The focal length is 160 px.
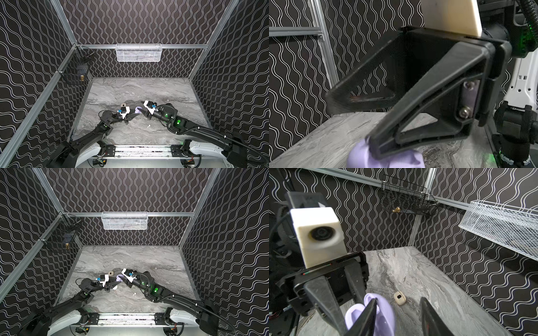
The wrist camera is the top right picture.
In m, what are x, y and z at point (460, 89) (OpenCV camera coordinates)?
(0.038, 0.004, 0.105)

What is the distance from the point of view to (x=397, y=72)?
146 millimetres

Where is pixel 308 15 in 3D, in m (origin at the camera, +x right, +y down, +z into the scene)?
(-0.436, -0.293, 0.771)

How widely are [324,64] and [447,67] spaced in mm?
872

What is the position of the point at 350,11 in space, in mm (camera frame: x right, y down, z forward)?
(-241, -307, 755)

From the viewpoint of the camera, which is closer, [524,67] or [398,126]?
[398,126]

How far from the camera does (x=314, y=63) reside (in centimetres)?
78.7

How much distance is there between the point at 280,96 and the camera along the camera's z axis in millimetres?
630

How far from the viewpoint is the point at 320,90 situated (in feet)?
2.659

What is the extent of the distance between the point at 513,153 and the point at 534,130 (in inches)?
3.09

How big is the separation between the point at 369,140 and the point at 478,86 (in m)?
0.073

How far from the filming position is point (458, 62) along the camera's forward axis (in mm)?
93

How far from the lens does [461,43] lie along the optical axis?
4.03 inches

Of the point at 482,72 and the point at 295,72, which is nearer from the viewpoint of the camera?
the point at 482,72

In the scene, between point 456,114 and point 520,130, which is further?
point 520,130

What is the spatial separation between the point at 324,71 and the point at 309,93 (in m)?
0.141

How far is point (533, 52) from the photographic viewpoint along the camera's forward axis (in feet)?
1.154

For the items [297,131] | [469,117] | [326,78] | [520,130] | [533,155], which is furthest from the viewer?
[326,78]

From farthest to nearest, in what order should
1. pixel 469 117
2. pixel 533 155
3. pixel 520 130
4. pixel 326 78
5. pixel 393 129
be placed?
pixel 326 78 → pixel 533 155 → pixel 520 130 → pixel 469 117 → pixel 393 129

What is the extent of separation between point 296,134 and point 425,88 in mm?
773

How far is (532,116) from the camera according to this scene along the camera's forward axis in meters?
0.342

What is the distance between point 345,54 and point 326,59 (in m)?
0.105

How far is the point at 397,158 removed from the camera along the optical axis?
3.36 inches
